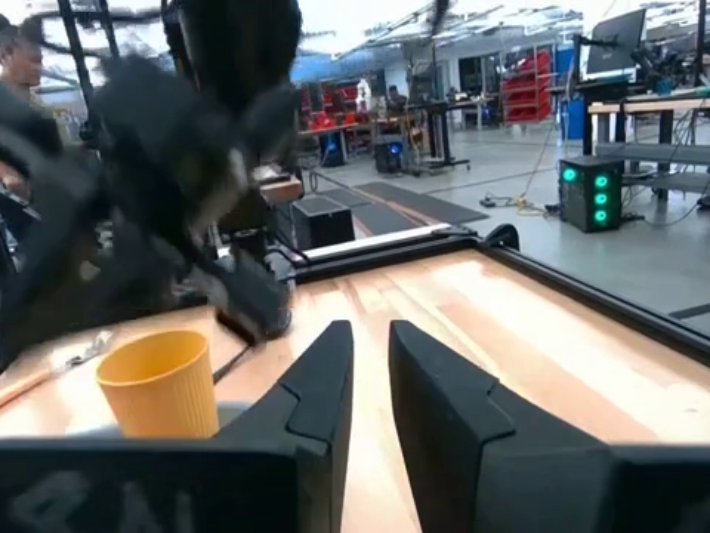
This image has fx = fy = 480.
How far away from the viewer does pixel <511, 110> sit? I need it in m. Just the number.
6.269
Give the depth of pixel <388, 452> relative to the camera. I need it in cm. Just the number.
38.5
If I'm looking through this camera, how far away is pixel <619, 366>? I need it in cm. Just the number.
45.0
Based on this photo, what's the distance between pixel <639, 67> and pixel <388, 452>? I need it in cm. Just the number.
443.7
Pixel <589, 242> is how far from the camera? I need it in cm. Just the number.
368.9
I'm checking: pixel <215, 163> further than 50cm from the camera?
no
